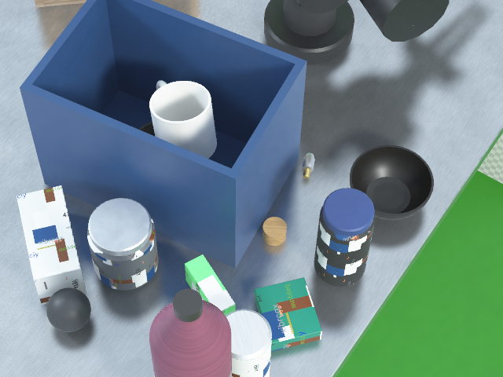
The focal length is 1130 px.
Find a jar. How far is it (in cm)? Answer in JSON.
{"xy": [344, 236], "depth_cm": 139.0}
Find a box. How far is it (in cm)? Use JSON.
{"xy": [50, 242], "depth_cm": 144.8}
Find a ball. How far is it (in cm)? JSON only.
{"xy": [68, 309], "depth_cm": 141.6}
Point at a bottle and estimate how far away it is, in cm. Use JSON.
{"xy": [191, 338], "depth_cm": 115.8}
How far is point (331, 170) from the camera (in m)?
1.599
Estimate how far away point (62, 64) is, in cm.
145.6
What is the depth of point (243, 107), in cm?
155.1
